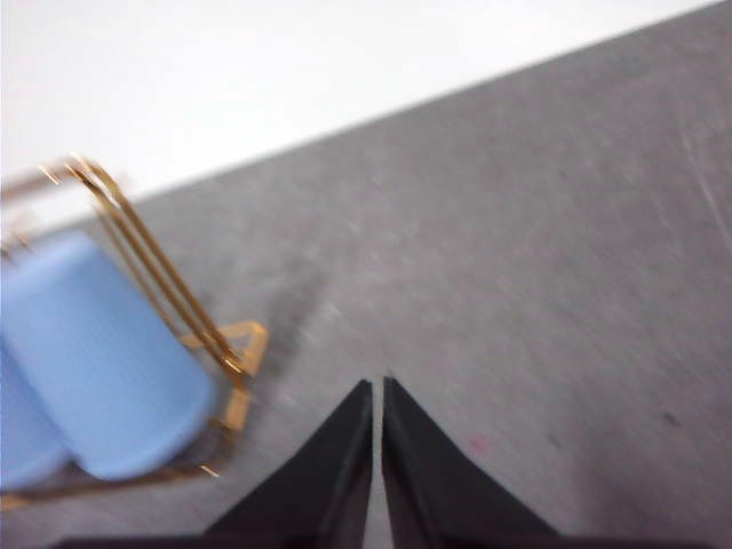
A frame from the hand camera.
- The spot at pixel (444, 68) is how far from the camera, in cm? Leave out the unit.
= 64.3
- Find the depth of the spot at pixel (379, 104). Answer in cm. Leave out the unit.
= 67.5
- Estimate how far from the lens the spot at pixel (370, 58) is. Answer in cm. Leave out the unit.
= 64.3
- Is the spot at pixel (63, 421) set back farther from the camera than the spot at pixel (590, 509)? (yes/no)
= yes
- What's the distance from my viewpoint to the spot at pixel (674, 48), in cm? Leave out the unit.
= 52.6
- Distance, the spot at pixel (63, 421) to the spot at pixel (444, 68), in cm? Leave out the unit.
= 55.8
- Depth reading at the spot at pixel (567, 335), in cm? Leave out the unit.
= 28.9
